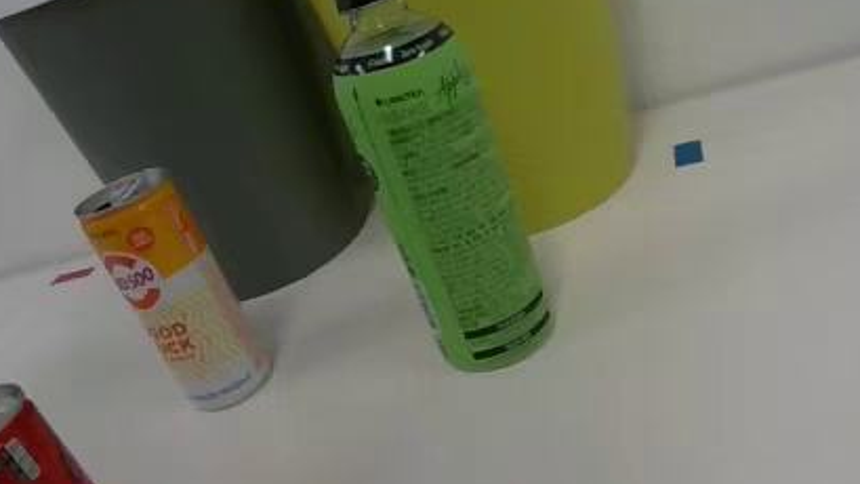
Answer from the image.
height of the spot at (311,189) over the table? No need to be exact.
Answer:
53 millimetres
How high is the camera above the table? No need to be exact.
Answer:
239 millimetres
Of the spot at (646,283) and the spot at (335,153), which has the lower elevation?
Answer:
the spot at (646,283)
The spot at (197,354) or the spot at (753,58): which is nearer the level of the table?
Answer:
the spot at (753,58)
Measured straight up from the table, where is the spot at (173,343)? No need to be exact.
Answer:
50 millimetres
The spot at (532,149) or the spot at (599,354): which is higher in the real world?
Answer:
the spot at (532,149)
